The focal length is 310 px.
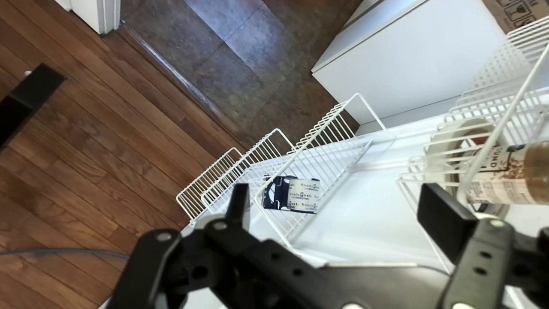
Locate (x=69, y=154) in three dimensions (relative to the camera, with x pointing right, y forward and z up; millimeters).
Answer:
(-684, 1037, 9)

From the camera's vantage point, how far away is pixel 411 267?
0.315ft

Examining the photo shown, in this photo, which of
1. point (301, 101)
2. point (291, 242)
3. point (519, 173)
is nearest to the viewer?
point (519, 173)

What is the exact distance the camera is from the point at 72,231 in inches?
40.43

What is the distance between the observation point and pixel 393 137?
0.585 m

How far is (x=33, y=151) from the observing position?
99.6 centimetres

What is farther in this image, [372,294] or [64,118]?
[64,118]

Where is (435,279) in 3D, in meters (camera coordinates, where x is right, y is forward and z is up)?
(0.046, 0.090, -0.035)

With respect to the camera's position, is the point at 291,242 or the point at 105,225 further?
the point at 105,225

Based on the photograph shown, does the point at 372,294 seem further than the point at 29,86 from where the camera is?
No

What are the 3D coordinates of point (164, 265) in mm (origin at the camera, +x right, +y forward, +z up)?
(-34, 94, -32)

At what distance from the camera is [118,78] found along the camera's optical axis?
3.674 ft

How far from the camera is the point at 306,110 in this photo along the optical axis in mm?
1451

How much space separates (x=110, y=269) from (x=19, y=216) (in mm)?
316

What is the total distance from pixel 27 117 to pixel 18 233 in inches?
14.10

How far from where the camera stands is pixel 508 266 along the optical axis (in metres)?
0.087

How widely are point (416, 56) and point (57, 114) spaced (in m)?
1.219

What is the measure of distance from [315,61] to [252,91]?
0.367 meters

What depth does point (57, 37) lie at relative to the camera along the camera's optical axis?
1.047 metres

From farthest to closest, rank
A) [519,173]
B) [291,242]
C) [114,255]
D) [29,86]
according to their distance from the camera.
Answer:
[114,255] > [29,86] > [291,242] > [519,173]

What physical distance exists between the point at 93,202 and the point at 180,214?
291mm

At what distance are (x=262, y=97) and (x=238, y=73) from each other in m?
0.141

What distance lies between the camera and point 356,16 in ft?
4.961
